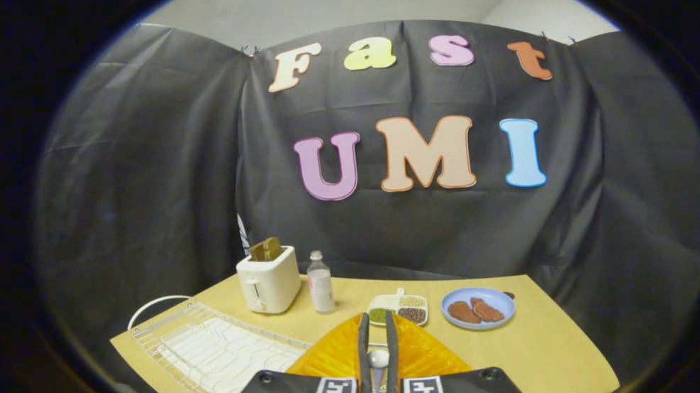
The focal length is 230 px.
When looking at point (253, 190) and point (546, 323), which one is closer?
point (546, 323)

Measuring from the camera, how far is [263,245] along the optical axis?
0.628m

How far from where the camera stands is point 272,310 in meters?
0.532

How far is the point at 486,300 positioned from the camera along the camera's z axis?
478mm

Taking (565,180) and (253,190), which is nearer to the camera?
(565,180)

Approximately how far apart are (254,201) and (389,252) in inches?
27.29

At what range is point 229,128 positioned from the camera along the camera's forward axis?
1.063 metres

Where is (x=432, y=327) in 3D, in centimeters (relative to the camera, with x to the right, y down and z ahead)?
(18.5, 34.3, 43.1)

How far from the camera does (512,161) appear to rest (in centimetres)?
72.4

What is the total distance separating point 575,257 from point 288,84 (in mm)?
1603

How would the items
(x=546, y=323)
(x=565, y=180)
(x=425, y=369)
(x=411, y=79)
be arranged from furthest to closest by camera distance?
(x=411, y=79) > (x=565, y=180) > (x=546, y=323) > (x=425, y=369)

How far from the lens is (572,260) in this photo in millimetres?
572

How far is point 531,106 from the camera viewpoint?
702 millimetres

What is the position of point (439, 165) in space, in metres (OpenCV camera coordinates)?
(0.328, -0.141, 0.820)

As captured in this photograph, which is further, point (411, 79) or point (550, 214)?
point (411, 79)

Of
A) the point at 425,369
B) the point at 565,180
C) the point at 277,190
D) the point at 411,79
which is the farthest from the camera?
the point at 277,190

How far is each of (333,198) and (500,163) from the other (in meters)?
0.679

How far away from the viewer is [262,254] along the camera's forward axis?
24.31 inches

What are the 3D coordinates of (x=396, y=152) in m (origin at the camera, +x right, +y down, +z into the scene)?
(0.173, -0.197, 0.867)

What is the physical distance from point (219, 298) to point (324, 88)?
1071 millimetres

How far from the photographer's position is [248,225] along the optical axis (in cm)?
109.7

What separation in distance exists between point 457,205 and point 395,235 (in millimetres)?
268

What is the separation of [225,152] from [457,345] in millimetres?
1260
